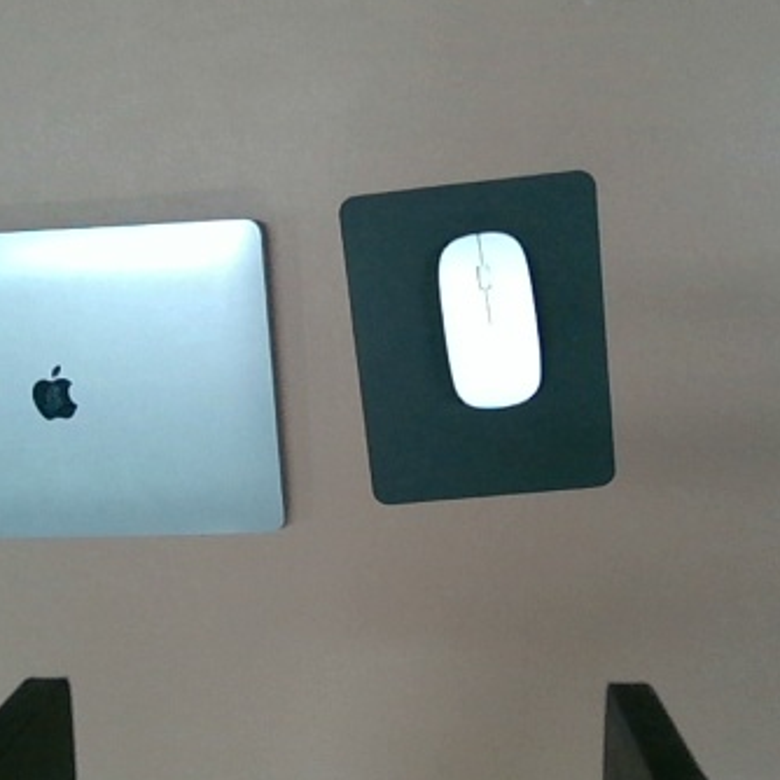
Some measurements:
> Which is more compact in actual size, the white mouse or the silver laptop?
The white mouse.
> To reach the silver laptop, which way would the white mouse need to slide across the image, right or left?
Left.
